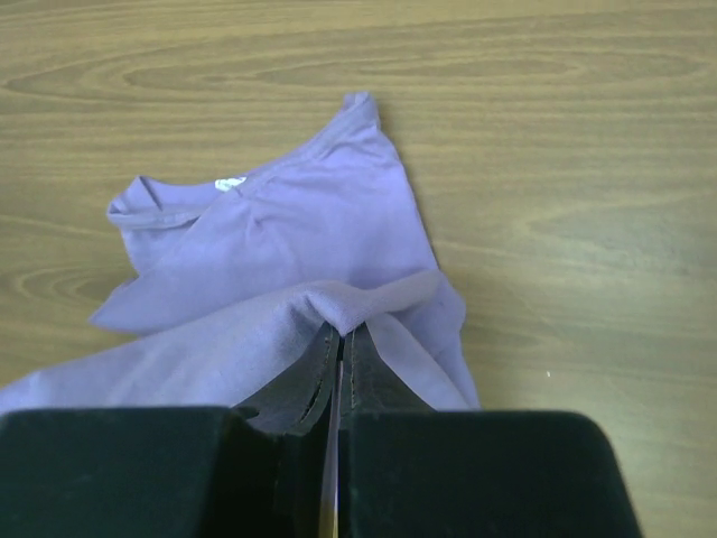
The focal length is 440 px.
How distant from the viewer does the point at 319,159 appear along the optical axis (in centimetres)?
29.6

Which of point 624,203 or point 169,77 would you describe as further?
point 169,77

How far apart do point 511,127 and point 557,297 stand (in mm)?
110

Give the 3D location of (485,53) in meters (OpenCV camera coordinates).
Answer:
(0.079, -0.138, 0.276)

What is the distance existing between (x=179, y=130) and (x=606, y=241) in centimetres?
30.3

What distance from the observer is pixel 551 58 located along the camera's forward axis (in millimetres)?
268

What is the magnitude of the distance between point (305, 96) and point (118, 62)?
0.159m

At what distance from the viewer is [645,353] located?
0.263m

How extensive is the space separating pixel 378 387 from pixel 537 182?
22.8cm

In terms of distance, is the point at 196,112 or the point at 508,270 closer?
the point at 508,270

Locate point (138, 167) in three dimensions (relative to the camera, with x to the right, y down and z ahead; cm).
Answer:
(-17.1, -8.1, 33.8)

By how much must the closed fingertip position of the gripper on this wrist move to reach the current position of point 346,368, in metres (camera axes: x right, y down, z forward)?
(0.002, 0.002, -0.050)

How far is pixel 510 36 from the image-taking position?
27.3cm

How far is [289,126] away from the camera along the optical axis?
30.8cm

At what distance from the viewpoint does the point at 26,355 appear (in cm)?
37.2

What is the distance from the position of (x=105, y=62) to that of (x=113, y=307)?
0.628ft

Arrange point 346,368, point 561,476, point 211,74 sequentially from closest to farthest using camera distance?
point 561,476 < point 346,368 < point 211,74

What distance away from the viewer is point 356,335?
12.3 centimetres

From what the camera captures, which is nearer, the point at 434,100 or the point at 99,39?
the point at 434,100

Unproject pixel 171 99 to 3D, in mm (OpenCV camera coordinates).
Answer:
(-141, -130, 329)

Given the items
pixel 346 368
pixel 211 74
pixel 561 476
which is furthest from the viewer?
pixel 211 74

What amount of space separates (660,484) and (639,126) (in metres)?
0.215

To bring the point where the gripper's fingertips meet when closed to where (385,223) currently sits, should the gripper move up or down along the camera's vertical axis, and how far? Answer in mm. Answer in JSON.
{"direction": "up", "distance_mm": 51}

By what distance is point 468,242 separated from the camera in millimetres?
284

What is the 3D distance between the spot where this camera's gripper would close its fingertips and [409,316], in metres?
0.113

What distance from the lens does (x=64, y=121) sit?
1.157ft

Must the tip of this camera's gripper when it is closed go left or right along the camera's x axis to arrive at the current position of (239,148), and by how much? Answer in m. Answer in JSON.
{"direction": "left", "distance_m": 0.082}
